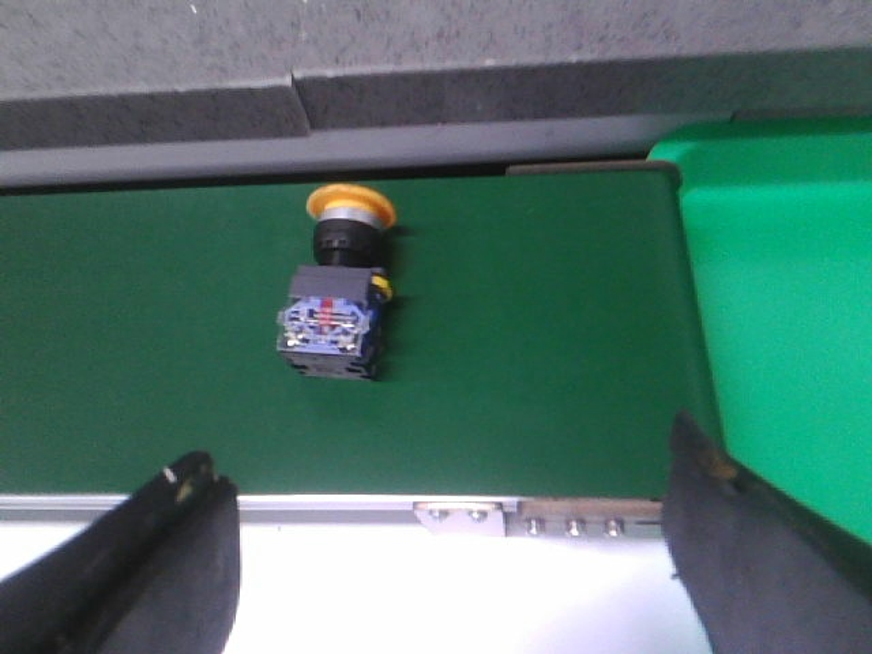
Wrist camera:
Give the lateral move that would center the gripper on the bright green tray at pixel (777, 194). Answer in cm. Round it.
19 right
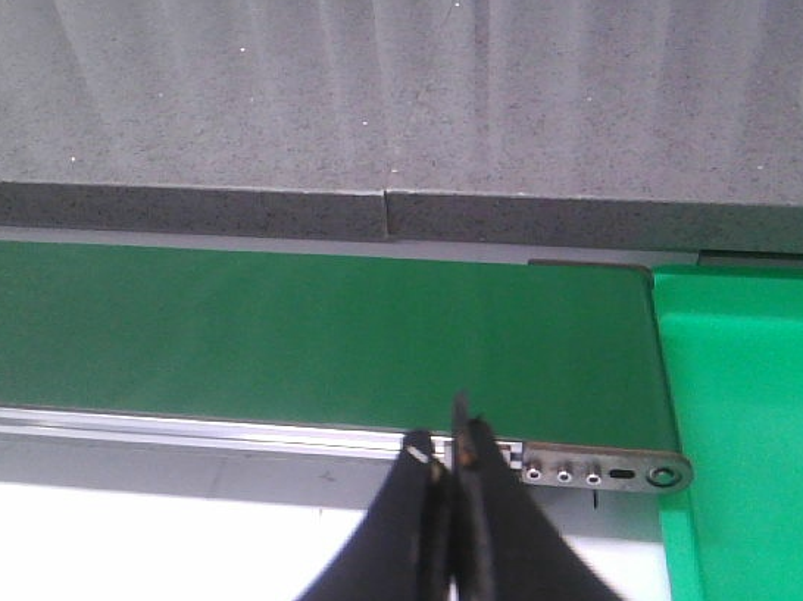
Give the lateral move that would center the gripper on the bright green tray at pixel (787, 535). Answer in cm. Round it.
18 right
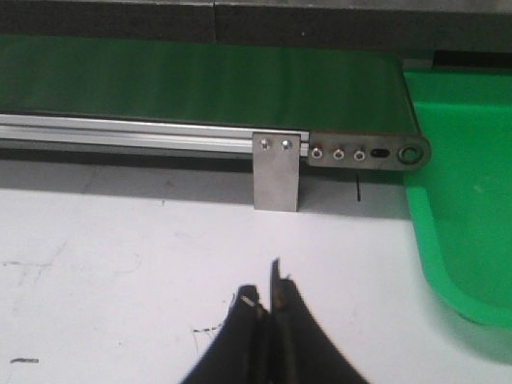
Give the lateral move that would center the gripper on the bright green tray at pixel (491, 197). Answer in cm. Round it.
18 right
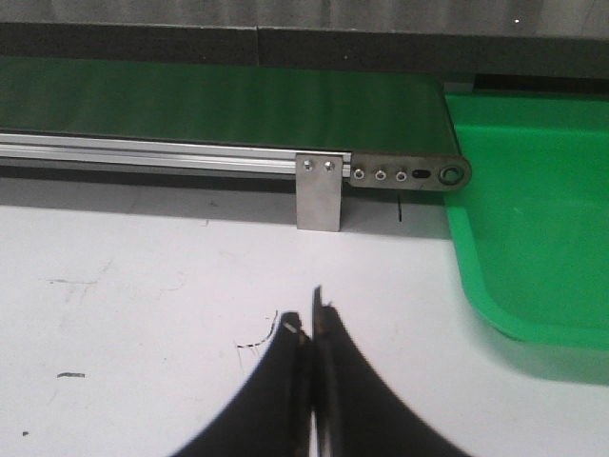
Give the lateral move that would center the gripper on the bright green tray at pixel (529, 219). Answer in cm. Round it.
18 right
